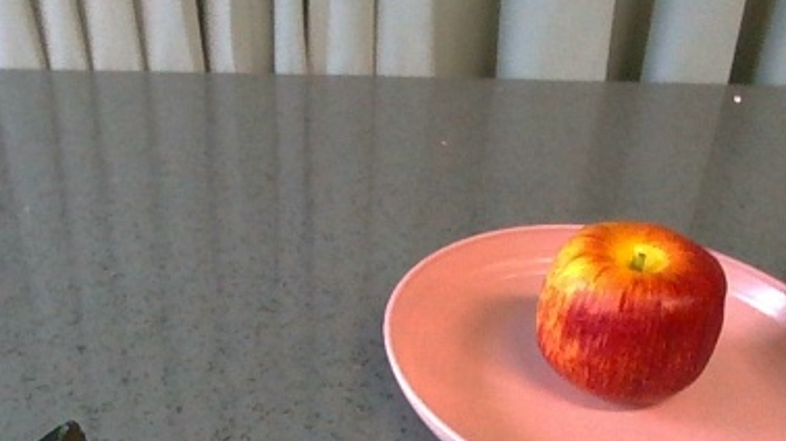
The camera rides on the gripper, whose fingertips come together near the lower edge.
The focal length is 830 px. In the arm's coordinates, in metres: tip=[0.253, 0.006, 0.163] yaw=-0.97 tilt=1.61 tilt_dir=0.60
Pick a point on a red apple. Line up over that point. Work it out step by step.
Red apple: pixel (633, 310)
Where the gripper would land: below the picture
Offset right in the picture ≈ 0.096 m
Offset up in the picture ≈ 0.178 m
Picture right, in the arm's axes = (cos(yaw), sin(yaw)) = (cos(-0.97), sin(-0.97)) = (0.565, -0.825)
Picture up, in the arm's axes = (-sin(yaw), cos(yaw)) = (0.825, 0.565)
Move = offset right × picture right + offset up × picture up = 0.096 × (0.565, -0.825) + 0.178 × (0.825, 0.565) = (0.201, 0.021) m
Goal = tip + move = (0.253, 0.006) + (0.201, 0.021) = (0.454, 0.027) m
Length of the move = √(0.201² + 0.021²) = 0.202 m
Lined up to begin with (within 0.02 m)? 0.202 ≥ 0.02, so no
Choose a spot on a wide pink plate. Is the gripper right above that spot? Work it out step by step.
Wide pink plate: pixel (477, 354)
Where the gripper would land: below the picture
Offset right in the picture ≈ 0.051 m
Offset up in the picture ≈ 0.223 m
Picture right, in the arm's axes = (cos(yaw), sin(yaw)) = (cos(-0.97), sin(-0.97)) = (0.565, -0.825)
Picture up, in the arm's axes = (-sin(yaw), cos(yaw)) = (0.825, 0.565)
Move = offset right × picture right + offset up × picture up = 0.051 × (0.565, -0.825) + 0.223 × (0.825, 0.565) = (0.213, 0.084) m
Goal = tip + move = (0.253, 0.006) + (0.213, 0.084) = (0.466, 0.090) m
Length of the move = √(0.213² + 0.084²) = 0.229 m
Lined up (within 0.02 m)? 0.229 ≥ 0.02, so no
